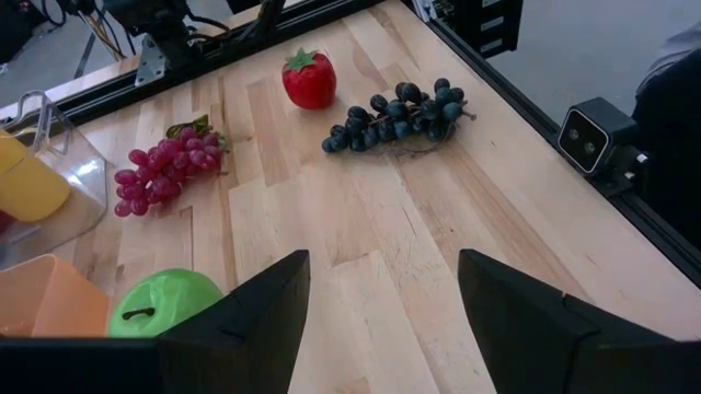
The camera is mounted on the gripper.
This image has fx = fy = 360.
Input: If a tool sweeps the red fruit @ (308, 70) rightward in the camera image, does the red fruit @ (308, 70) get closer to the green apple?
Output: no
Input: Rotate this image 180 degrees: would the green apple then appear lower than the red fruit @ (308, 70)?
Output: no
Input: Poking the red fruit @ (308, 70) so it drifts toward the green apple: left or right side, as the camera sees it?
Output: right
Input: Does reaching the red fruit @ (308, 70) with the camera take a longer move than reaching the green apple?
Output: yes
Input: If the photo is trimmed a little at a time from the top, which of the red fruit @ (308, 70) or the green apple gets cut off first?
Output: the red fruit
